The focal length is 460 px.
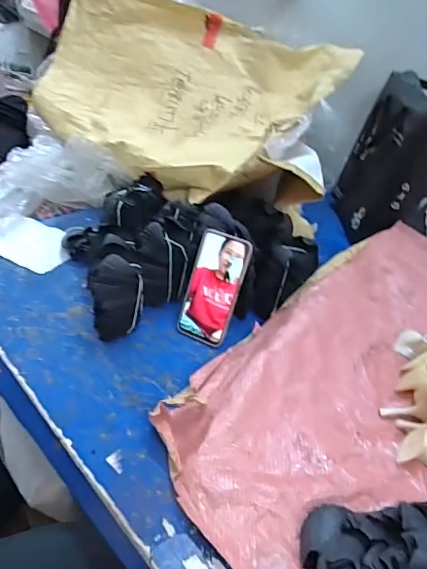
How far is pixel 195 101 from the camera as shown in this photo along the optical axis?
108.4 centimetres

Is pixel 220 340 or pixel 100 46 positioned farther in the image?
pixel 100 46

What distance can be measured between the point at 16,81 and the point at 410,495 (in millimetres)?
1767

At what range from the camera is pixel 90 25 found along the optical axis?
110.7 centimetres

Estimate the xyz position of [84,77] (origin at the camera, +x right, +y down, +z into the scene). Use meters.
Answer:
(-0.313, -0.501, 1.107)

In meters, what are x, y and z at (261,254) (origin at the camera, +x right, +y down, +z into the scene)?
(0.079, -0.049, 0.748)

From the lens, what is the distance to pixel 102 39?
1108mm

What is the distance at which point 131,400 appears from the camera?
60.4 centimetres

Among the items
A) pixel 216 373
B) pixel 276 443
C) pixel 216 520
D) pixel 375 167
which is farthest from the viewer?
pixel 375 167

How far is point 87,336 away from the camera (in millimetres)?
694

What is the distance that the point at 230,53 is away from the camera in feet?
3.556

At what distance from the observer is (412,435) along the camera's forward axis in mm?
564

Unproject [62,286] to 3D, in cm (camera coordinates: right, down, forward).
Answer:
(-26.0, 0.4, 78.7)

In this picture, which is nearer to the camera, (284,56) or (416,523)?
(416,523)

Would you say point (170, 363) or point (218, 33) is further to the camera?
point (218, 33)

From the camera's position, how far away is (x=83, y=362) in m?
0.653

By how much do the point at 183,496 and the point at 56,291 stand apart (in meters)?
0.426

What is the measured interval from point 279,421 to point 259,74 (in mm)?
839

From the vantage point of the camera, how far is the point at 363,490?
20.70 inches

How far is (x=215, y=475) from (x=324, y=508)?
12.1cm

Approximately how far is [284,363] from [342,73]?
0.693m

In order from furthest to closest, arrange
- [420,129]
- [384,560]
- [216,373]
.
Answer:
[420,129] → [216,373] → [384,560]

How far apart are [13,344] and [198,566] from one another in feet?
1.311
